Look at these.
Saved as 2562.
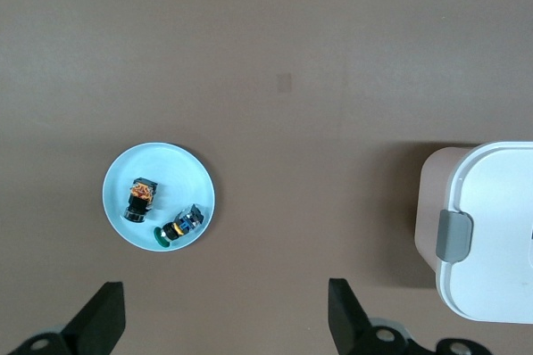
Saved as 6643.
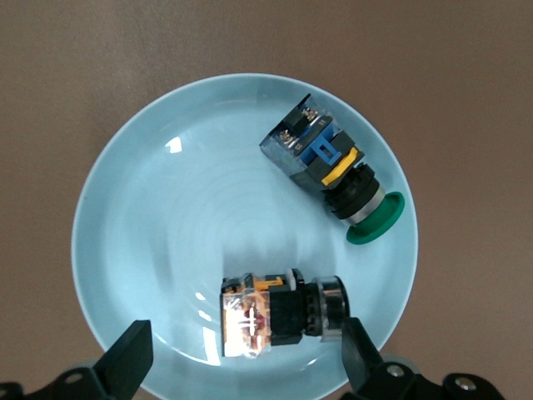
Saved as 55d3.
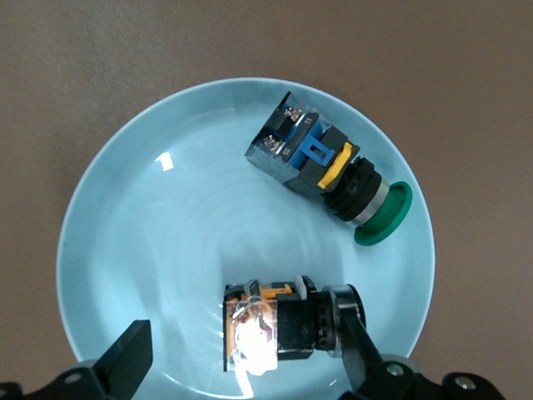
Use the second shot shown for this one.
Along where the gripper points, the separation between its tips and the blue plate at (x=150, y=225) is 0.8 inches.
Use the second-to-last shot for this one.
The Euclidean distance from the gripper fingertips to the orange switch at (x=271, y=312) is 0.5 inches.
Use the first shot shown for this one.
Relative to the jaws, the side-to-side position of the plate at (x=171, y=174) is 4.8 inches left.
